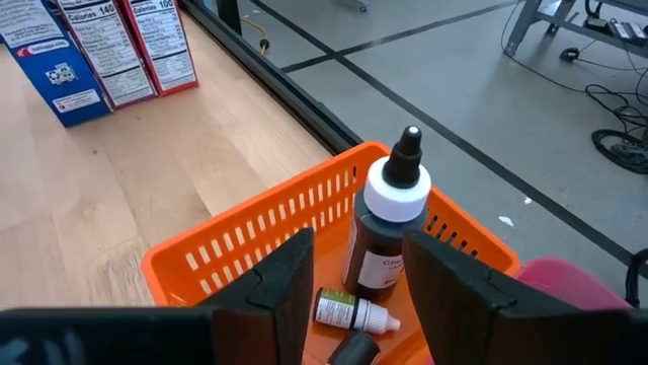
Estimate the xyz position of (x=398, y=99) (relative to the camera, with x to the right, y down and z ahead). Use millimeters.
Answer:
(410, -476, 1835)

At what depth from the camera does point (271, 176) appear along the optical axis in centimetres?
26.7

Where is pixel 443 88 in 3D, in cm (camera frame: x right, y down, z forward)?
(70.4, -57.0, 193.6)

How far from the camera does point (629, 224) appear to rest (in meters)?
1.313

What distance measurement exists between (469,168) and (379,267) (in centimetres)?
147.6

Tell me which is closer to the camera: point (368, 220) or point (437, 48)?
point (368, 220)

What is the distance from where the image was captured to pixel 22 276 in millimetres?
203

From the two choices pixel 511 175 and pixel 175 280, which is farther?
pixel 511 175

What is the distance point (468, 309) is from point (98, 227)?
25.0 cm

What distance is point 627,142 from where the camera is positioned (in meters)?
1.647

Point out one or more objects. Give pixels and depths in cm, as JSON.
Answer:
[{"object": "white collar", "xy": [396, 197], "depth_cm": 13.2}, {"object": "orange tray", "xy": [253, 238], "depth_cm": 19.1}, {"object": "small green-labelled bottle", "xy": [348, 311], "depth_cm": 17.6}]

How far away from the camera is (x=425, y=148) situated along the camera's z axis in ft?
5.174

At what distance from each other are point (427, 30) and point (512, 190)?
1.575m

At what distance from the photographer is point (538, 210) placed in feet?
4.408

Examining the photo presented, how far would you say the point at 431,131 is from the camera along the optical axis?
1669 mm

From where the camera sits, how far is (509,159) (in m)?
1.546

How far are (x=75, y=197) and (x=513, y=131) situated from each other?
6.195ft

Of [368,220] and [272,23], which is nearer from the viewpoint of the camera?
[368,220]
